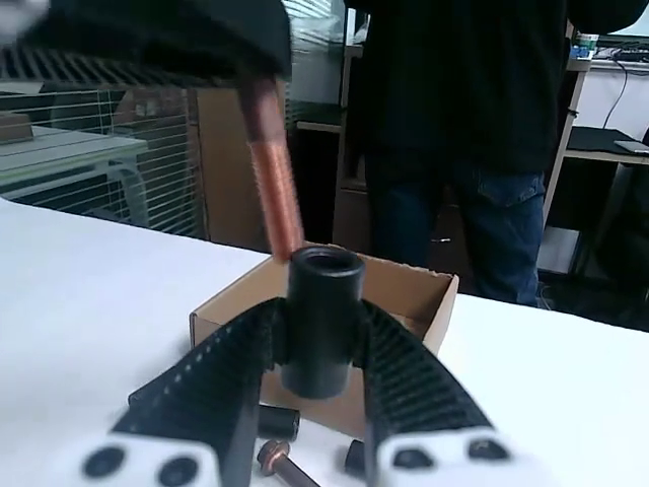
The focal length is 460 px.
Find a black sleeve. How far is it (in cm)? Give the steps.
Position in the image: (325, 304)
Endpoints: (316, 398), (330, 246)
Apparent size = √((330 - 316)² + (398 - 246)²) = 153 px
Real size ≈ 4.4 cm
Distance from the camera = focal length × real size / apparent size = 460 × 4.4 / 153 = 13.2 cm
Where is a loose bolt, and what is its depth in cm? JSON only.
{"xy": [275, 460], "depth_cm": 27.2}
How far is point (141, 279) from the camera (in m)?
0.48
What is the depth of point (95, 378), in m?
0.34
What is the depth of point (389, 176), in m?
0.98
